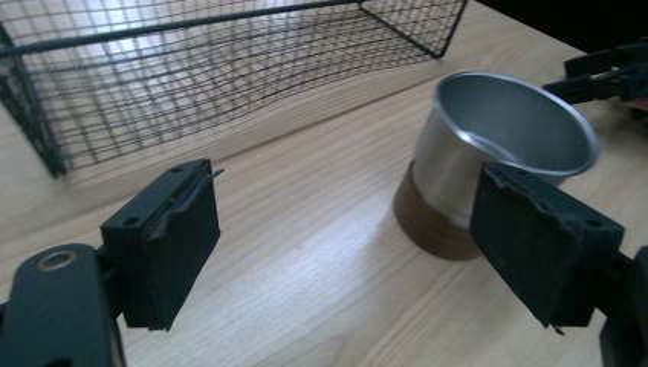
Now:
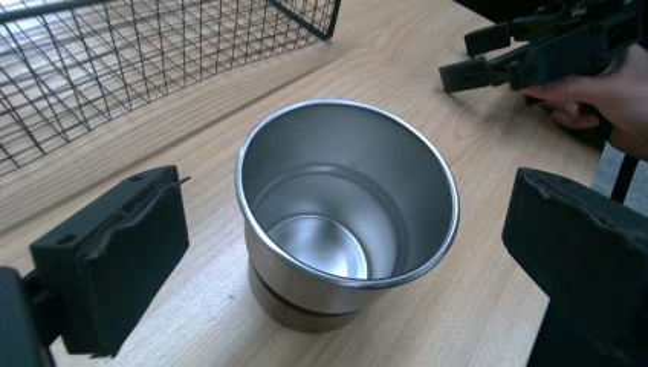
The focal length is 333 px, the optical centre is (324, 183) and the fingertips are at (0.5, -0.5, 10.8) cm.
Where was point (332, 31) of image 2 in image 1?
[445, 51]
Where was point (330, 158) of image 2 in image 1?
[472, 125]
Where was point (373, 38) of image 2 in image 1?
[478, 61]
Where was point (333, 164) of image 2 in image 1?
[473, 131]
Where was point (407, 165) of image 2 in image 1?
[541, 126]
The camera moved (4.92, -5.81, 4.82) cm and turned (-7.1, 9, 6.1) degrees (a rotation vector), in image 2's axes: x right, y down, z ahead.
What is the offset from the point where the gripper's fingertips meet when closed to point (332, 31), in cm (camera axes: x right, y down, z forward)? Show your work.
Match in image 1: (445, 51)
Lens distortion: small
Without the rotation = (445, 51) rotated by (7.1, -9, -6.1) degrees = (377, -3)
Disparity in x = 377 - 332 = 45 px
Pixels from centre = 377 - 324 = 53 px
Depth = (focal length * move right - pixels from centre * move ahead) / disparity = (333 * 4.92 - 53 * 4.82) / 45 = (1638.36 - 255.46) / 45 = 1382.9 / 45 = 30.7 cm
Right of the camera = (x - centre x) * depth / focal length = (332 - 324) * 30.7 / 333 = 0.7 cm
Down from the camera = (y - centre y) * depth / focal length = (31 - 183) * 30.7 / 333 = -14.0 cm
From the fingertips = (right, down, depth) - fingertips = (0.7, -14.0, 30.7) - (0.5, -0.5, 10.8) = (0.2, -13.5, 19.9) cm
Would the fingertips close on that exact spot? no
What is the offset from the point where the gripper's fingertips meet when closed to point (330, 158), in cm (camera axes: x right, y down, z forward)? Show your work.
Match in image 1: (472, 125)
Lens distortion: small
Without the rotation = (472, 125) rotated by (7.1, -9, -6.1) degrees = (408, 73)
Disparity in y = 73 - 158 = -85 px
Pixels from centre = 73 - 183 = -110 px
Depth = (focal length * move down - pixels from centre * move ahead) / disparity = (333 * (-5.81) - (-110) * 4.82) / (-85) = (-1934.73 - (-530.2)) / (-85) = -1404.53 / (-85) = 16.5 cm
Right of the camera = (x - centre x) * depth / focal length = (330 - 324) * 16.5 / 333 = 0.3 cm
Down from the camera = (y - centre y) * depth / focal length = (158 - 183) * 16.5 / 333 = -1.2 cm
From the fingertips = (right, down, depth) - fingertips = (0.3, -1.2, 16.5) - (0.5, -0.5, 10.8) = (-0.2, -0.7, 5.7) cm
Would the fingertips close on that exact spot? no
